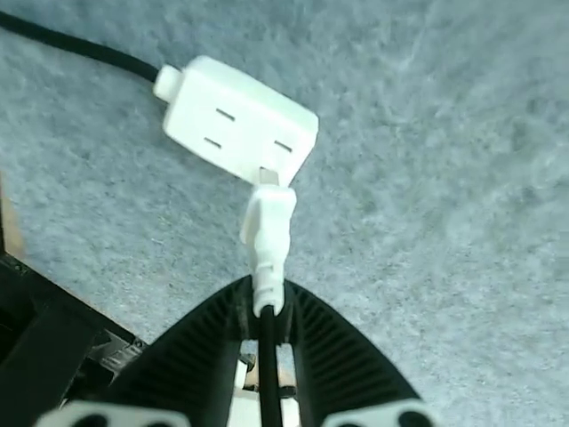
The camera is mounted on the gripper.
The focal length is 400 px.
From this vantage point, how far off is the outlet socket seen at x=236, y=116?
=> approximately 133 mm
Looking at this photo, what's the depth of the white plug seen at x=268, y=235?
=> approximately 115 mm
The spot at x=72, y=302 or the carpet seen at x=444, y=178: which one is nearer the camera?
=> the carpet seen at x=444, y=178
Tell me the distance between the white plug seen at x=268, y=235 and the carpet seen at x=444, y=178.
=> approximately 82 mm
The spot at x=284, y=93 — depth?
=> approximately 144 mm
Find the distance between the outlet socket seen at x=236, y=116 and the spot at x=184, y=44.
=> approximately 31 mm
